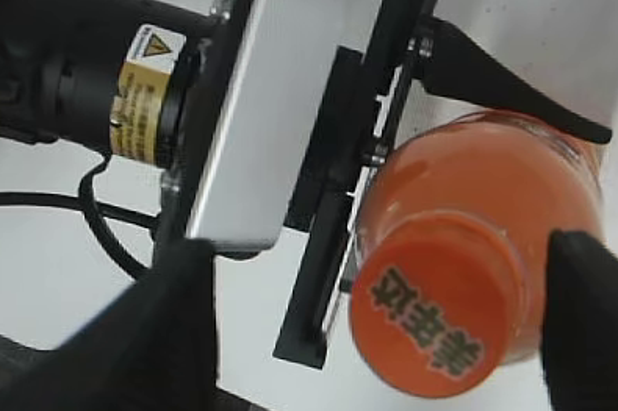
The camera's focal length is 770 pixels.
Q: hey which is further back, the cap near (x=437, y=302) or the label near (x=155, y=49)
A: It's the label.
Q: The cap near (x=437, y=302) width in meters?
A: Best guess: 0.031 m.
